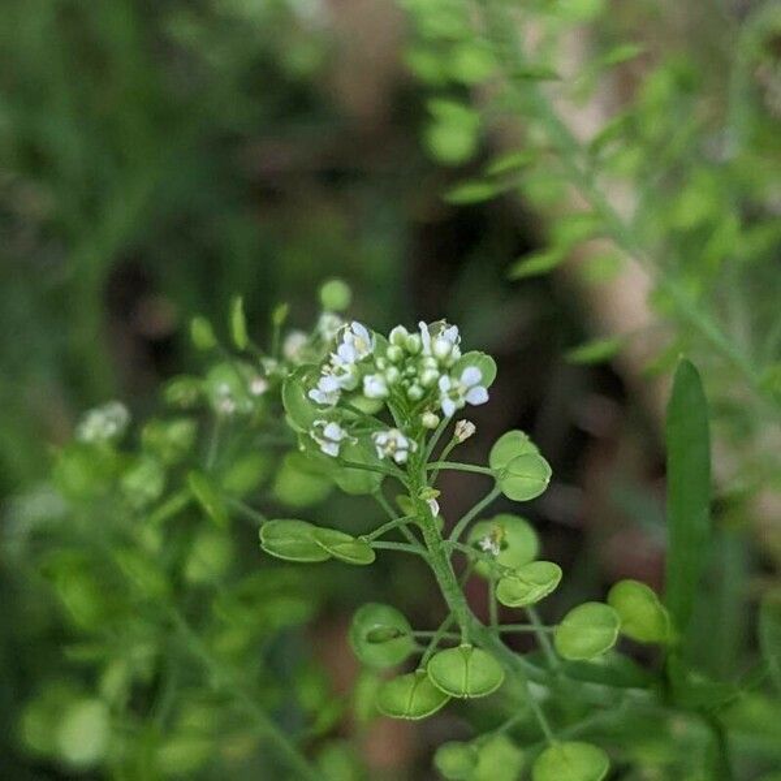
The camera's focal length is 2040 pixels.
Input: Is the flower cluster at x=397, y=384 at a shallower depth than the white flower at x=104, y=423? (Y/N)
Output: Y
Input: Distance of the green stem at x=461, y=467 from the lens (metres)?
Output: 0.082 m
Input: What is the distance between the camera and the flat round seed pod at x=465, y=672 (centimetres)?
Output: 8.1 cm
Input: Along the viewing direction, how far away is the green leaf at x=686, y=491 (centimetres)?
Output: 9.2 cm
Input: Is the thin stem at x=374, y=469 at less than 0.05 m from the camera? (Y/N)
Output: N
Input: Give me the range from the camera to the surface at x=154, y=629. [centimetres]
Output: 10.5 cm
